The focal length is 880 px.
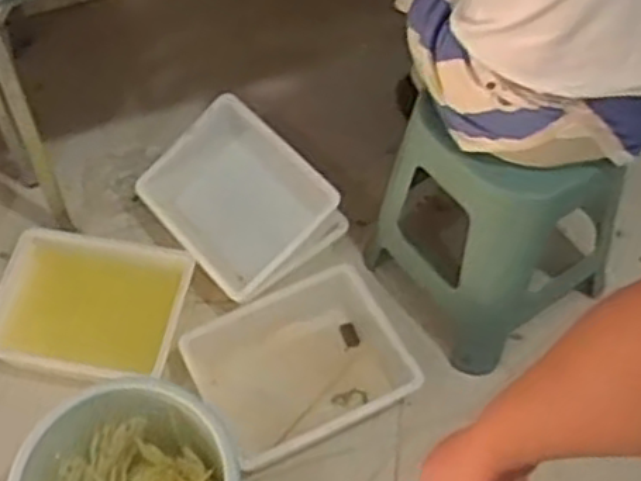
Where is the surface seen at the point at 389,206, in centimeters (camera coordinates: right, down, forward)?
(11.6, -6.0, 153.4)

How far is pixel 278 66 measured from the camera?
7.076 feet

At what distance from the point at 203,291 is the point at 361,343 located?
12.11 inches

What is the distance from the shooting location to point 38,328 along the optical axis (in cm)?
165.7

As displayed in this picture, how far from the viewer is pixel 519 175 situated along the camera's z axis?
1.271 meters

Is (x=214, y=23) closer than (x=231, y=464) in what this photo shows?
No

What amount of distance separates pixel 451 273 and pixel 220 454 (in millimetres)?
495

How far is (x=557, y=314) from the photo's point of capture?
5.198ft

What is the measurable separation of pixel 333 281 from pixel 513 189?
0.443 m

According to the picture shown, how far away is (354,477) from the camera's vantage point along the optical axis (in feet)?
4.817

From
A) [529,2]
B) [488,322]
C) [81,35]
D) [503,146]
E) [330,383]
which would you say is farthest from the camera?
[81,35]

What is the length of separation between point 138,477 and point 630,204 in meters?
0.973

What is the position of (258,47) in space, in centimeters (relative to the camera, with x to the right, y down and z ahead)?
(-15.0, -46.7, 210.7)

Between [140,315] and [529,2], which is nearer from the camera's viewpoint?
[529,2]

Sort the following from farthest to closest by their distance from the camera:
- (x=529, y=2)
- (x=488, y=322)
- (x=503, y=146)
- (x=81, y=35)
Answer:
(x=81, y=35) > (x=488, y=322) > (x=503, y=146) > (x=529, y=2)

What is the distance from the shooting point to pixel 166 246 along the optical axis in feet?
5.484

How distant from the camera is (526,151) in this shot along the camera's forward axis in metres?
1.258

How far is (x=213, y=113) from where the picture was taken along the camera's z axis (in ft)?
5.427

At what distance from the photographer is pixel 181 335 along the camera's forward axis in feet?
5.282

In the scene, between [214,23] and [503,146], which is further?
[214,23]

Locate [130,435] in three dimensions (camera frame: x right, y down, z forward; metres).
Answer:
(-0.298, 0.304, 1.376)

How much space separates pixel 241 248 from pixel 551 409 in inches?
44.63

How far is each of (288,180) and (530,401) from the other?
109.1 cm
